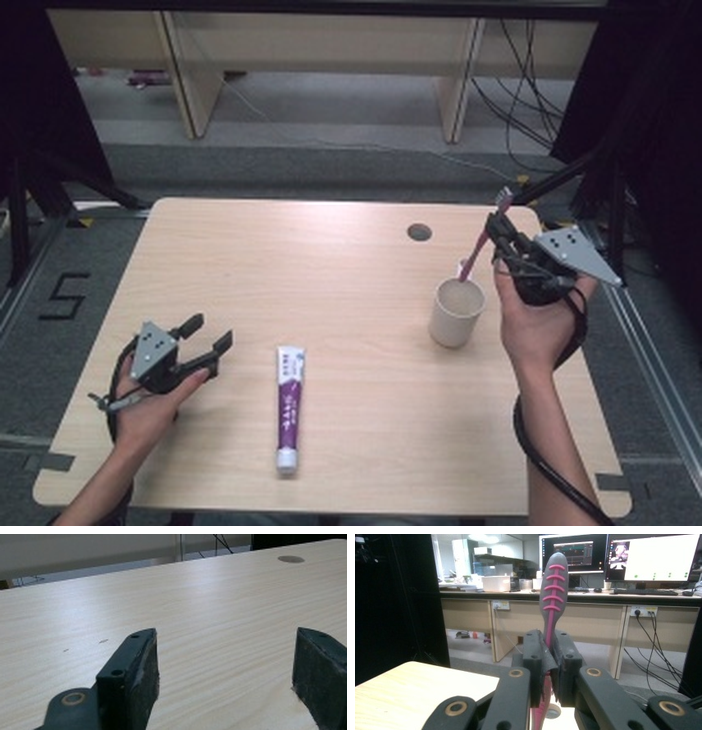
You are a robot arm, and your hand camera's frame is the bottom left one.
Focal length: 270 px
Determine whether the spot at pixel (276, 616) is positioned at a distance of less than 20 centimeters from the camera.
No.

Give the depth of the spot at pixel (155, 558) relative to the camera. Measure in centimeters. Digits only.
165.1

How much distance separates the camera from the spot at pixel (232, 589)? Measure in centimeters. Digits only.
35.1

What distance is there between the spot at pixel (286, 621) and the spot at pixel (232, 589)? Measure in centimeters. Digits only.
10.1

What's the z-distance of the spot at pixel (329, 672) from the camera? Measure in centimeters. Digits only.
7.4

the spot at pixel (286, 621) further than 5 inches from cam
Yes.

